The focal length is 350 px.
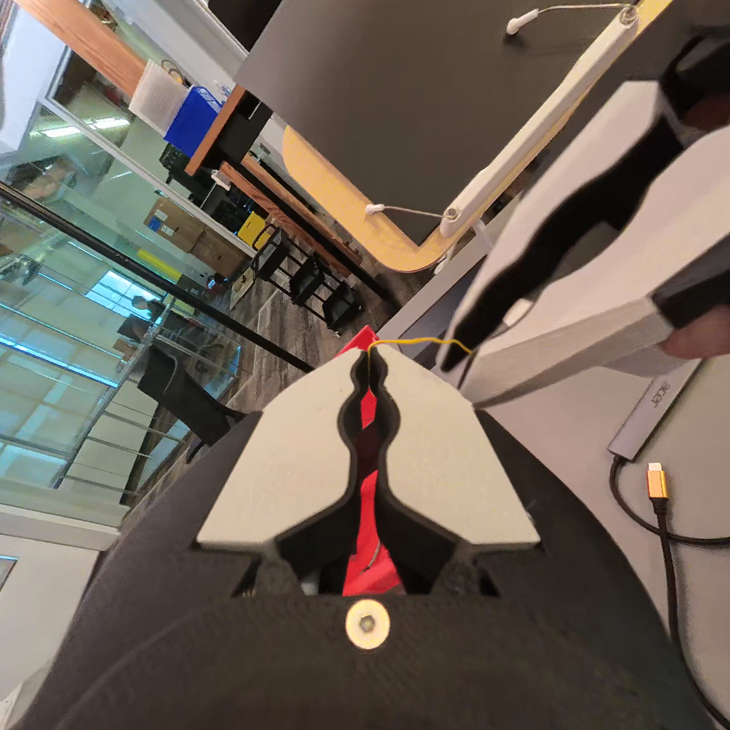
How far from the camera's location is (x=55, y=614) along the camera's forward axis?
3.544 m

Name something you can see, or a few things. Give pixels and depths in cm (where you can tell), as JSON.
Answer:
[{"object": "orange-tipped usb-c cable", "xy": [657, 483]}, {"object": "thin yellow wire", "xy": [423, 340]}, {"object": "slim grey hub", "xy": [651, 415], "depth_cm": 28.1}]

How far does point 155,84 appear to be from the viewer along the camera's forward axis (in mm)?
1231

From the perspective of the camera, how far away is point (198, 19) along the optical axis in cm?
326.5

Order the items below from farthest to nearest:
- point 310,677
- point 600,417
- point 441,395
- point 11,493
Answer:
point 11,493
point 600,417
point 441,395
point 310,677

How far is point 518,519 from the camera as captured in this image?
0.213 feet

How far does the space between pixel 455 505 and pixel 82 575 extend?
5558mm

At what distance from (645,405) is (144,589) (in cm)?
35.7

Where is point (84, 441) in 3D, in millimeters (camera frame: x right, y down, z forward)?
(-3495, 972, 4389)

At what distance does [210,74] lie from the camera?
3.097 meters

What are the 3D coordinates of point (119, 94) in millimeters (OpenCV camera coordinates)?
(-2834, -3112, 4281)

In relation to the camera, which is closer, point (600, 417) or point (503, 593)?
point (503, 593)

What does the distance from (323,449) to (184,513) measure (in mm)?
31

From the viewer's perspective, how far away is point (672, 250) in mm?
74

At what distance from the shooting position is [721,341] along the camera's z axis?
88mm

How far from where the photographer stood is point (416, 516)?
6.6 centimetres

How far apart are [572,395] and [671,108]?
29.9cm

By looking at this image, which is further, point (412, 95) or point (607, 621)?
point (412, 95)
